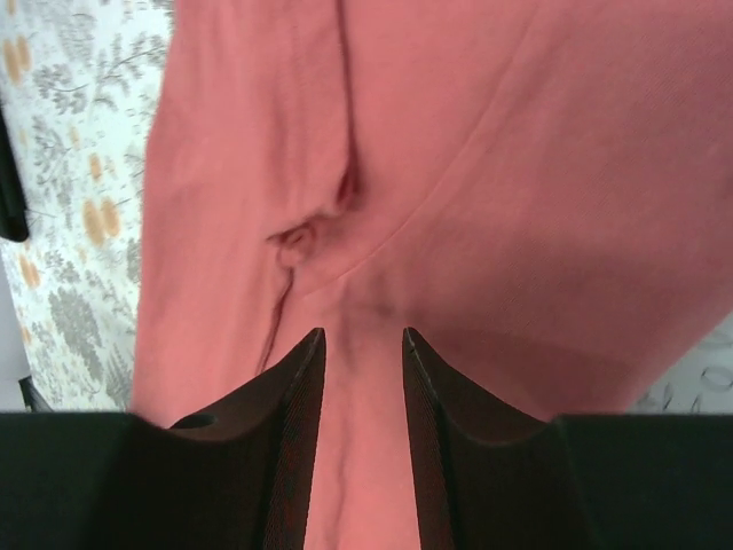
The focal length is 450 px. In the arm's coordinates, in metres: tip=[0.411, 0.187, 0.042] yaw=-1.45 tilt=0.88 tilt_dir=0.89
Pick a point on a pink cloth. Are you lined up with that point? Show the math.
Pink cloth: pixel (497, 177)
Spot straight below the gripper: (401, 319)
Offset right in the image ~ 0.030 m
Offset up in the image ~ 0.052 m
Image right, in the arm's axes = (cos(yaw), sin(yaw)) = (cos(-1.45), sin(-1.45)) = (0.121, -0.993)
Image up, in the arm's axes = (-sin(yaw), cos(yaw)) = (0.993, 0.121)
Move = offset right * image right + offset up * image up = 0.030 * (0.121, -0.993) + 0.052 * (0.993, 0.121) = (0.055, -0.023) m
Goal = tip + move = (0.411, 0.187) + (0.055, -0.023) = (0.466, 0.164) m
Length of the move = sqrt(0.055**2 + (-0.023)**2) = 0.060 m
Lined up (within 0.02 m)? 0.060 >= 0.02, so no
